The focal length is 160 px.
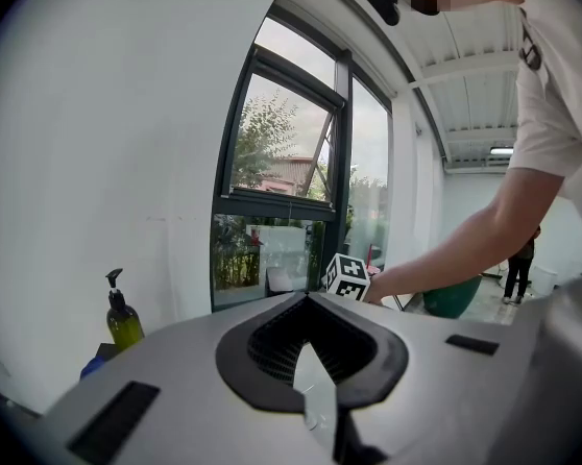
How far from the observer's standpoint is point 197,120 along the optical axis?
1.021 feet

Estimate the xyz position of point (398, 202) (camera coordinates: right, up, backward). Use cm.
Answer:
(106.6, 28.3, -133.1)

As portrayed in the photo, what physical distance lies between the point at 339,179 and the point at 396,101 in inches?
56.88

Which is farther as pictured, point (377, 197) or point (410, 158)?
point (377, 197)

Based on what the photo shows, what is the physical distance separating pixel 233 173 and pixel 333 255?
2.596 ft

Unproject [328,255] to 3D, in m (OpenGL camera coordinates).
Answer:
(0.256, -0.167, -1.076)

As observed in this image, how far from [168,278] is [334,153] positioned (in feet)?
3.539

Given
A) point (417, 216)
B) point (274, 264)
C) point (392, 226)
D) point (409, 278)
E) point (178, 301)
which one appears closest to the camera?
point (409, 278)

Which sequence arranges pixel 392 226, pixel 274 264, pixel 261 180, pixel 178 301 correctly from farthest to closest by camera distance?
pixel 392 226 > pixel 274 264 > pixel 261 180 > pixel 178 301

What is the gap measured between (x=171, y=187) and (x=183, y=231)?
109 mm

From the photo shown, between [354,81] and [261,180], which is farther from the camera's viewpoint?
[354,81]

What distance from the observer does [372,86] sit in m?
1.135

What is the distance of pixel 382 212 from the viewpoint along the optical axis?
169.9cm

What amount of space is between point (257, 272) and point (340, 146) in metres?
1.023

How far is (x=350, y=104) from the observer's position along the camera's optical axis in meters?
0.898

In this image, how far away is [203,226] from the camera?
0.372 metres

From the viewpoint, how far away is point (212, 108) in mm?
322

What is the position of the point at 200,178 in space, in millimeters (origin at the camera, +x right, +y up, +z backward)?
(-223, 127, -348)

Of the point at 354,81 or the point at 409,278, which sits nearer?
the point at 409,278

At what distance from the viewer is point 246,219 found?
91.1 cm

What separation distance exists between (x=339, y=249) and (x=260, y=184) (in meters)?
0.649

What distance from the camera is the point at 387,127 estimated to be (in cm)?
151.2

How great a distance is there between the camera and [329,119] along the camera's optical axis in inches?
37.38
